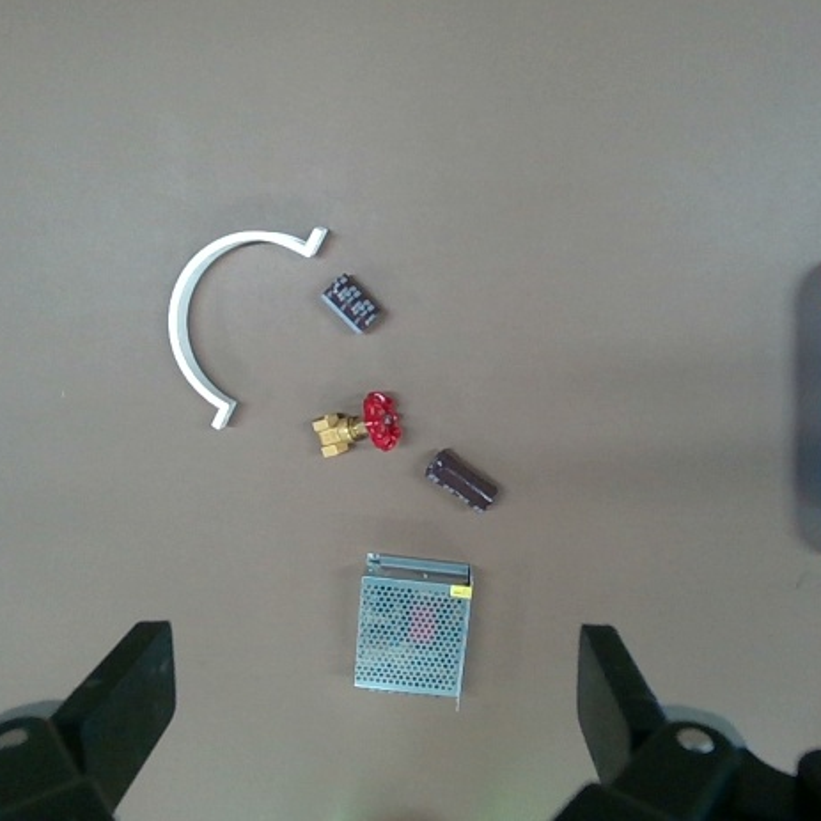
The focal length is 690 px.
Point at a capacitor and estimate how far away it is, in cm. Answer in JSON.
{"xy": [461, 477], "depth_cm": 61.0}
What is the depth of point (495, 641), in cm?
65.5
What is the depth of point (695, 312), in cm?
59.8
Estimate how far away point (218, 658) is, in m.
0.672
